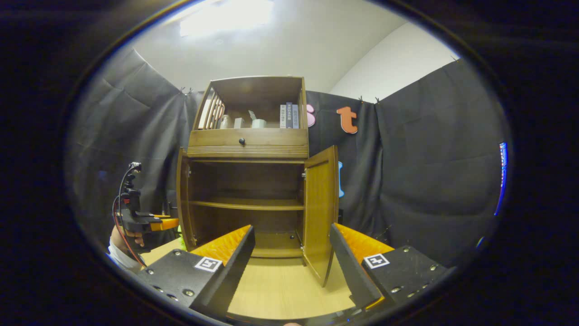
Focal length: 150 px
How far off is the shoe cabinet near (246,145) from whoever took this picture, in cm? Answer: 58.1
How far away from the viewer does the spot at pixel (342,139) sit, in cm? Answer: 107.4
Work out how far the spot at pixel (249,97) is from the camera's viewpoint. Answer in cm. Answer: 89.1
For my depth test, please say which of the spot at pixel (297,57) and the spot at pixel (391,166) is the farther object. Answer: spot at pixel (297,57)
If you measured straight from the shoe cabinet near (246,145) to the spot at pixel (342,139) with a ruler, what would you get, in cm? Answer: 78.7
